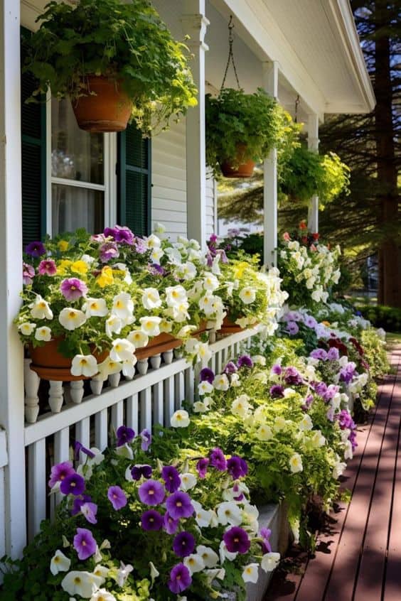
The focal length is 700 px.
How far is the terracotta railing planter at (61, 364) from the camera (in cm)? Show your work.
Edges: (28, 350), (107, 355)
Physical size ≈ 24.5 cm
Size in the image = √((107 - 28)² + (355 - 350)²) = 79 px
Depth = focal length · physical size / size in the image = 700 · 24.5 / 79 = 217.1 cm
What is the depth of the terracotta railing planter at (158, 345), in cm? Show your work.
Edges: (135, 355), (178, 339)
Physical size ≈ 18.2 cm
Size in the image = √((178 - 135)² + (355 - 339)²) = 46 px
Depth = focal length · physical size / size in the image = 700 · 18.2 / 46 = 277.0 cm
